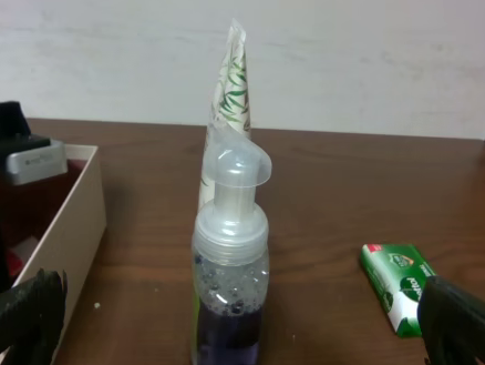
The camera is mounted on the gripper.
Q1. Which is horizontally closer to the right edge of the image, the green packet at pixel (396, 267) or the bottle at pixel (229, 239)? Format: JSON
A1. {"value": "the green packet"}

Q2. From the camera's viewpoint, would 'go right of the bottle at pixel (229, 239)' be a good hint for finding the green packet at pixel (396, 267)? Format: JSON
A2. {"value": "yes"}

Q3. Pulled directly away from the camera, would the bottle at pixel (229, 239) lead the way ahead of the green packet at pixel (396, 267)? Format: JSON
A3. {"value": "no"}

